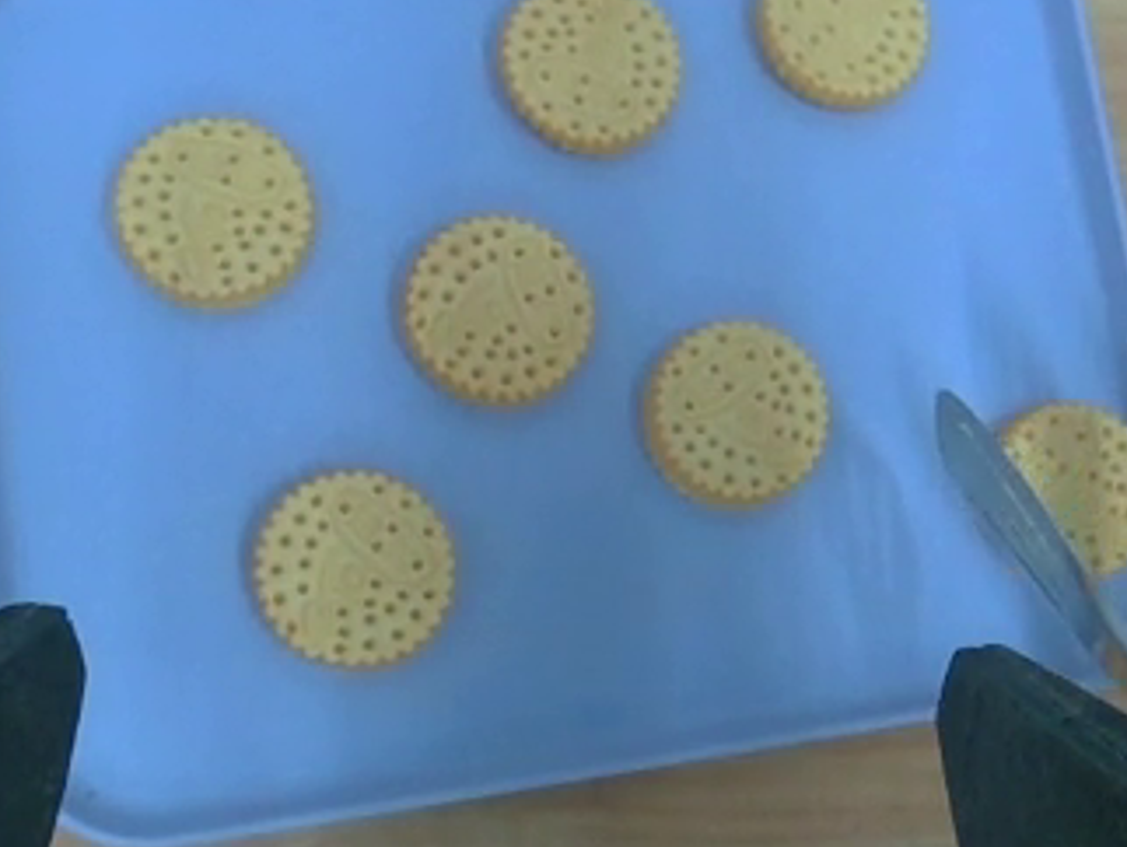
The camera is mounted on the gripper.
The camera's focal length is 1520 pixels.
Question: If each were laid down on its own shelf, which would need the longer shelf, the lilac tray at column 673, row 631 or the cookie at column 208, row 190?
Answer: the lilac tray

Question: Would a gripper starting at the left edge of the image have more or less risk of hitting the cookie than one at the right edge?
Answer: more

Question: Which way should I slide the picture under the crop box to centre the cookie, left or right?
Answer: right

